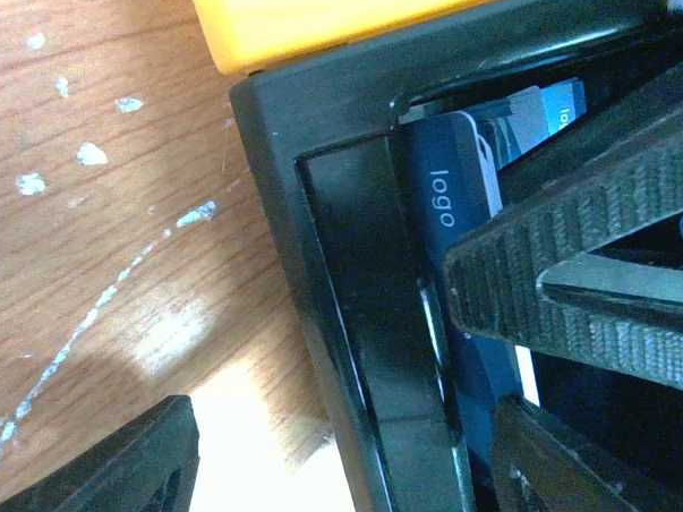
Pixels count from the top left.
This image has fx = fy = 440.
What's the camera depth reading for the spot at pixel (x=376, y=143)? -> 7.8 cm.
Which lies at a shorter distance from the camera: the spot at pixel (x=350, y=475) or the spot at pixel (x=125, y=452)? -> The spot at pixel (x=125, y=452).
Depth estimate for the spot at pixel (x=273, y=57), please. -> 7.6 cm.
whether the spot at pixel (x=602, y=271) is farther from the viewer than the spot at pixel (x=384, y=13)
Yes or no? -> Yes.
